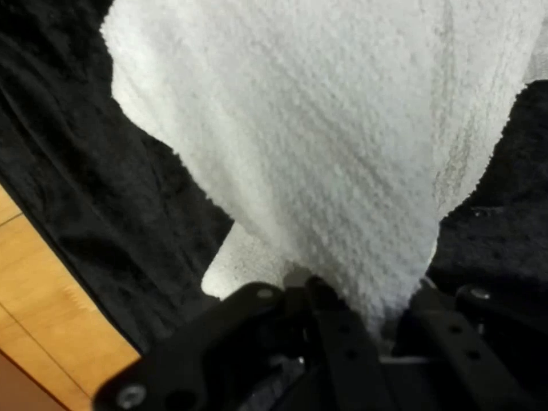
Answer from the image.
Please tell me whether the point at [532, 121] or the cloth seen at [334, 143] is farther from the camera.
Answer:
the point at [532, 121]
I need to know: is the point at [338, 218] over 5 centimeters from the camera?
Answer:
yes
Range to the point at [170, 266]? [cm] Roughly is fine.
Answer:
about 24 centimeters
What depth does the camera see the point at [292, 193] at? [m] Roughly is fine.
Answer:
about 0.13 meters
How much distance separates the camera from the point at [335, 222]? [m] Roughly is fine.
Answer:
about 0.12 meters
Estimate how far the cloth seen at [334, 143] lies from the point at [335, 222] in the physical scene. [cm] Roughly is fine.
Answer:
about 2 centimeters
